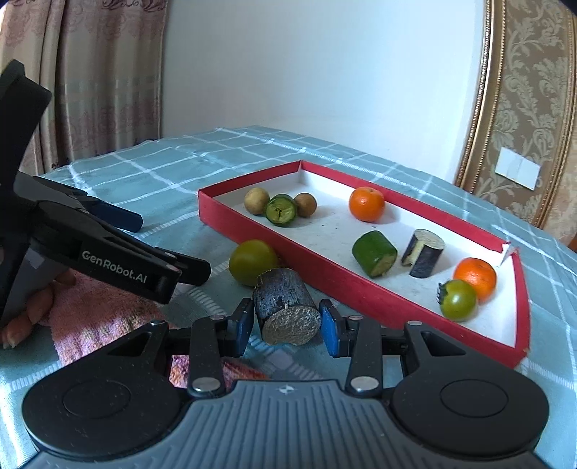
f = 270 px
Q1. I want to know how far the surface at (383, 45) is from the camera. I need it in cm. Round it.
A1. 66 centimetres

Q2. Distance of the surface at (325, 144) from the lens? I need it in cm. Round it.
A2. 66 centimetres

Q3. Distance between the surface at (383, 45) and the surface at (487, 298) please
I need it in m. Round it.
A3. 0.83 metres

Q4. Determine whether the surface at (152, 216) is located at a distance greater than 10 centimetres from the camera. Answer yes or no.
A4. yes

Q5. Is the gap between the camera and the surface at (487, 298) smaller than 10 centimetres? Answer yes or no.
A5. no

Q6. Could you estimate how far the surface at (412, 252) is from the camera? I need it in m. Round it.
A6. 0.23 metres

